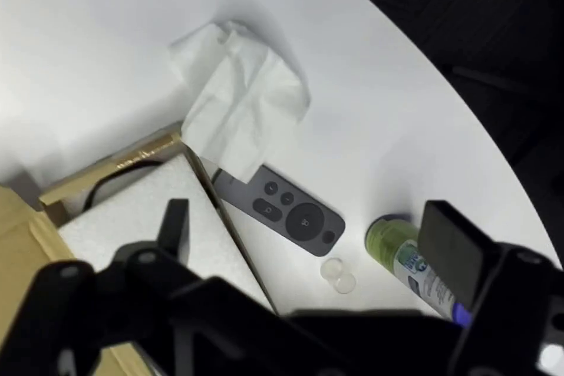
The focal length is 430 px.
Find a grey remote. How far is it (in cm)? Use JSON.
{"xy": [269, 198], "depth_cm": 40.2}
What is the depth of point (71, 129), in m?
0.366
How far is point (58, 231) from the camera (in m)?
0.333
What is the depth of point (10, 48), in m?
0.345
